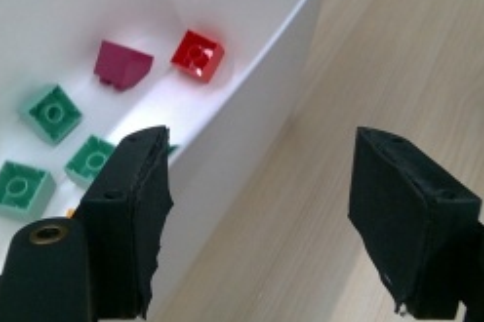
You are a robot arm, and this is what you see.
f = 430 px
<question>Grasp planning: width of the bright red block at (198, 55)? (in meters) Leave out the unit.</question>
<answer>0.037</answer>
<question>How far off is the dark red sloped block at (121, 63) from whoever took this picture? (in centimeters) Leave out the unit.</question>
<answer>33.4</answer>
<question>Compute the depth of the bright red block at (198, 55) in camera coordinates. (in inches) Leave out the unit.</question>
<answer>13.7</answer>
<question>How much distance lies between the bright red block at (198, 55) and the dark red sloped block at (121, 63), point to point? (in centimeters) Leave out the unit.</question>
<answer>6.1</answer>
